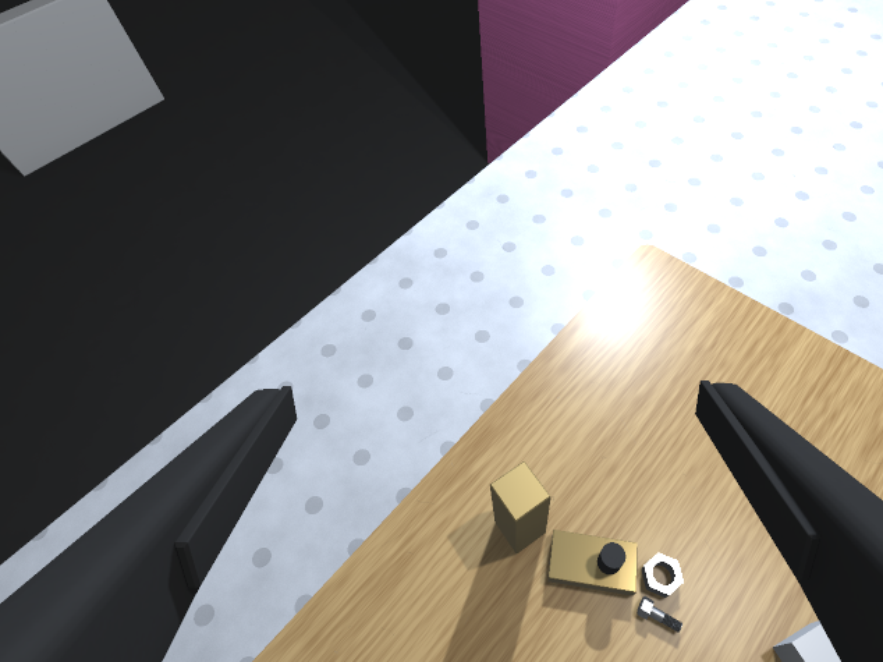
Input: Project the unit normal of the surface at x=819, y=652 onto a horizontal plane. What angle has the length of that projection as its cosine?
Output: 90 deg
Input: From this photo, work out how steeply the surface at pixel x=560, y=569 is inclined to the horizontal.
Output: 0 deg
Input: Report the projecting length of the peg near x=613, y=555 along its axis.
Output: 0.024m
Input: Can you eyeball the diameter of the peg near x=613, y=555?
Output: 0.018m
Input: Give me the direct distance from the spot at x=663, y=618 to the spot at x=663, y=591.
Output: 0.017m
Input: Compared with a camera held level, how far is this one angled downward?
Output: 56 deg
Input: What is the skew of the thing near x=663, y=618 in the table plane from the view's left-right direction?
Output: 33 deg
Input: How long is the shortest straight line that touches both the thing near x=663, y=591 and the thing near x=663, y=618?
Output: 0.006m
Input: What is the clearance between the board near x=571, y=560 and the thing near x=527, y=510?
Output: 0.005m
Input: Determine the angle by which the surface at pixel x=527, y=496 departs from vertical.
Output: 90 deg
